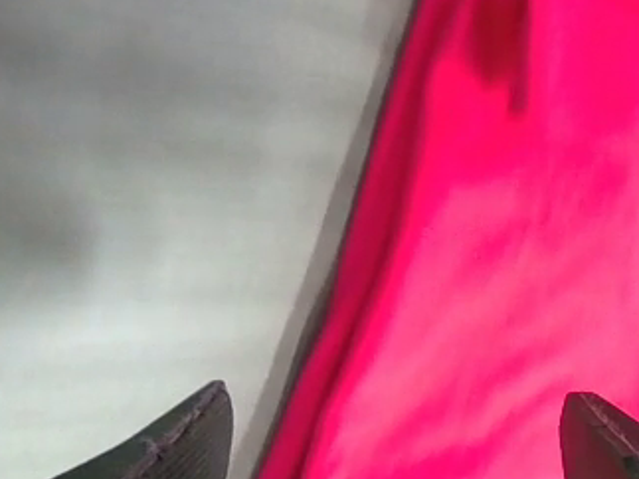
**Question:** From the camera's point of view, is the spot at pixel x=495, y=438 more than 0.18 m away?
**Answer:** yep

**Question:** From the camera's point of view, is the spot at pixel x=159, y=392 more than 0.26 m away?
**Answer:** nope

**Question:** From the camera's point of view, is the spot at pixel x=254, y=315 more than 0.3 m away?
**Answer:** nope

**Question:** From the camera's point of view, is the spot at pixel x=80, y=240 more than 0.36 m away?
**Answer:** nope

**Question:** From the camera's point of view, is the spot at pixel x=604, y=266 more than 0.3 m away?
**Answer:** nope

**Question:** From the camera's point of view, is the spot at pixel x=307, y=4 more than 0.4 m away?
**Answer:** nope

**Question:** Check: the spot at pixel x=184, y=218 nearer than 0.1 m to camera?
**Answer:** nope

